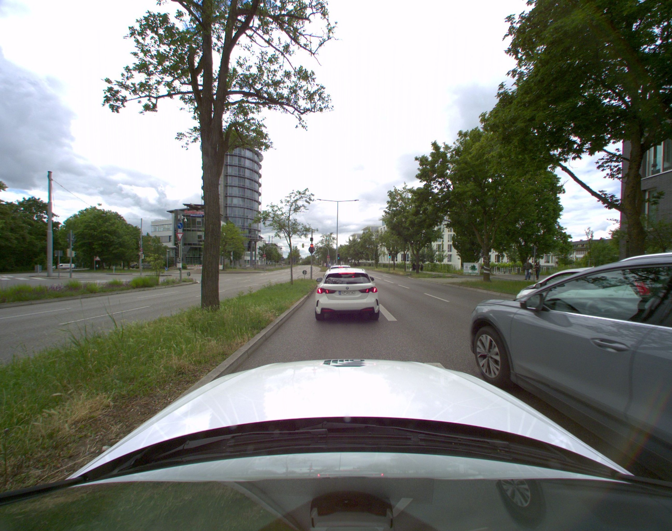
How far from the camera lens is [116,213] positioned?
190 feet

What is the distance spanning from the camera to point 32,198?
190 feet

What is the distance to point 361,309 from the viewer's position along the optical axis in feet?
21.6

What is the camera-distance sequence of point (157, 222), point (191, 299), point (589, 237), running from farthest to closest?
point (157, 222) → point (589, 237) → point (191, 299)

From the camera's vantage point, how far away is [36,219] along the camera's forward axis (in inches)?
2312

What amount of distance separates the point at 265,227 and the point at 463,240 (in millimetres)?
25114

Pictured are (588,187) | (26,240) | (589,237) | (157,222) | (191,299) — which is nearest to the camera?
(588,187)

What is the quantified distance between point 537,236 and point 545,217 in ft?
18.4

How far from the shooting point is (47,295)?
11999 millimetres

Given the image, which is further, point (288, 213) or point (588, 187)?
point (288, 213)

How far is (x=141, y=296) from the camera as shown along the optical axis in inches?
544

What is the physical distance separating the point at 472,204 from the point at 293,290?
41.7 ft

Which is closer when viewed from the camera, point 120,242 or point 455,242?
point 455,242

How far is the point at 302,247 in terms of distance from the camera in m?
58.5

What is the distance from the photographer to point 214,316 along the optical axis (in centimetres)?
539

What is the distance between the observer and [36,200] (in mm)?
57452

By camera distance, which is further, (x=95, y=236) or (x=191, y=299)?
(x=95, y=236)

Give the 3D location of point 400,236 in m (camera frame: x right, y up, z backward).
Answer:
(8.13, 3.71, -34.41)

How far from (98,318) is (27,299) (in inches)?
292

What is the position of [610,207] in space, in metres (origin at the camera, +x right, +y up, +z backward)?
(8.99, 1.85, -8.39)

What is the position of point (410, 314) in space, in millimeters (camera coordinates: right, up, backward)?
(2158, -1527, -7765)

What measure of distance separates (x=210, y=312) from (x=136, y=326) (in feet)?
4.46

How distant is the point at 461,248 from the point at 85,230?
205 ft
